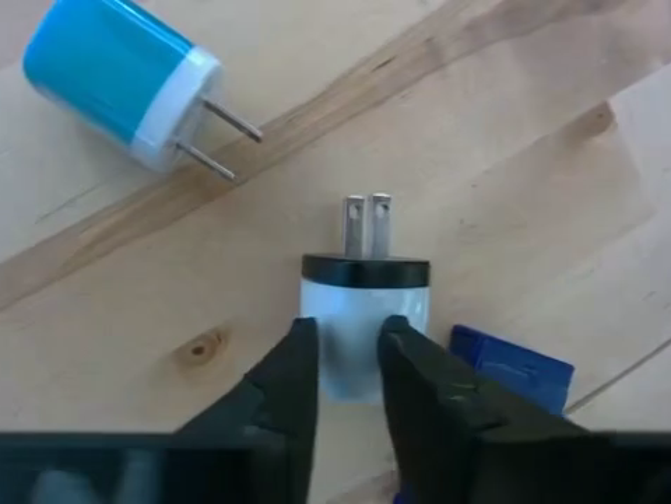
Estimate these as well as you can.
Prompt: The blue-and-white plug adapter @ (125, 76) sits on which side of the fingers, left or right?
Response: left

